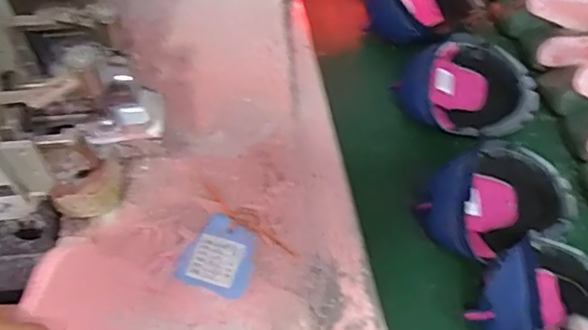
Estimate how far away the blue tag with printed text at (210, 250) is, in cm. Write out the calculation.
Endpoints: (228, 216), (188, 283)
Actual span ≈ 9.0 cm
Span in the image = √((228 − 188)² + (283 − 216)²) = 78 px
Focal length ≈ 560 px
Depth = focal length × actual span / span in the image = 560 × 9.0 / 78 = 64.6 cm
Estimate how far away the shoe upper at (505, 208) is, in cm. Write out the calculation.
Endpoints: (412, 208), (578, 208)
Actual span ≈ 20.5 cm
Span in the image = 578 − 412 = 166 px
Depth = focal length × actual span / span in the image = 560 × 20.5 / 166 = 69.2 cm
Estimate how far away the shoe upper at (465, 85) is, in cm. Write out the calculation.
Endpoints: (392, 88), (536, 88)
Actual span ≈ 20.6 cm
Span in the image = 536 − 392 = 144 px
Depth = focal length × actual span / span in the image = 560 × 20.6 / 144 = 80.1 cm
